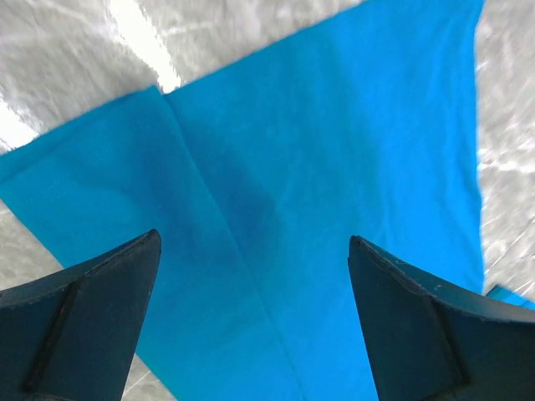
**How far in front of the tool tip does the cloth at (335, 134) sit along the tool axis, ignoring sideways offset? Answer in mm. Use a full sentence.**
The fingertips would draw level with the cloth at (335, 134) after a forward move of 115 mm.

**For the cloth at (335, 134), what's the left/right correction for the gripper? Answer in mm. Use a full sentence.**
The left-right offset of the cloth at (335, 134) with respect to the end effector is 56 mm to the right.

